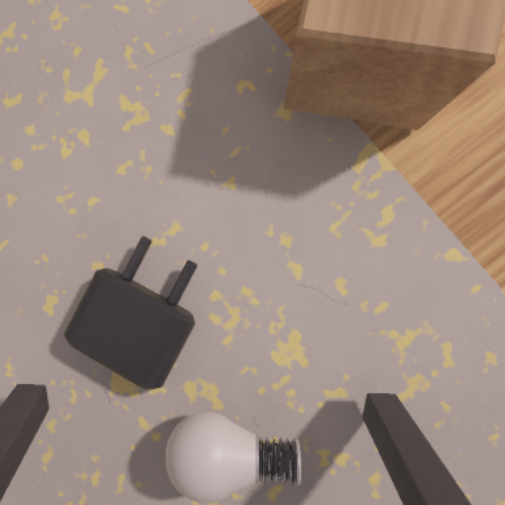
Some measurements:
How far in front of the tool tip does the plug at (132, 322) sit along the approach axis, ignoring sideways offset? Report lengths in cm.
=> Estimated 1.3 centimeters.
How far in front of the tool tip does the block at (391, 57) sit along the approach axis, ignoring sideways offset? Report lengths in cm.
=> Estimated 1.1 centimeters.
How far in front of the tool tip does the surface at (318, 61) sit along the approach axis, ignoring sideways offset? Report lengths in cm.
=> Estimated 2.0 centimeters.
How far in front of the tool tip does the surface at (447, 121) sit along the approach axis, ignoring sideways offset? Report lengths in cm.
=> Estimated 4.7 centimeters.
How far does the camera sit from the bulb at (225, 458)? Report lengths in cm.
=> Its depth is about 12.0 centimeters.
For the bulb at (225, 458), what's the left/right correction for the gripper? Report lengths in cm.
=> I'd say 0.6 centimeters to the right.
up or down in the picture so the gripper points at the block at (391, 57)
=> Up from the camera's view.
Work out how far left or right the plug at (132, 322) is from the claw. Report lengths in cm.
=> Maybe 2.5 centimeters to the left.
